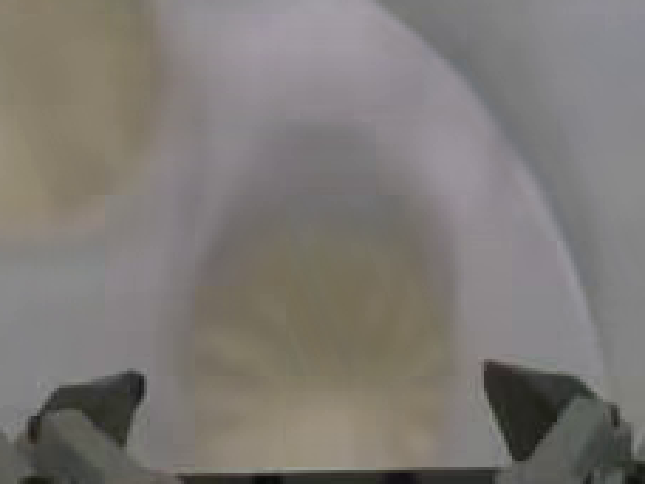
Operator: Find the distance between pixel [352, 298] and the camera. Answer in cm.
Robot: 28.3
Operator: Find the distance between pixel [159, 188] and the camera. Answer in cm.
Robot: 27.6
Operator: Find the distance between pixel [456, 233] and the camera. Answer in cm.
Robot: 28.5
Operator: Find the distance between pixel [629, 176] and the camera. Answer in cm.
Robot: 31.5
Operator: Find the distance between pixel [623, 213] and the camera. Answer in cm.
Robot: 31.3
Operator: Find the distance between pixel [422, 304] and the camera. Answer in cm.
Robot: 28.5
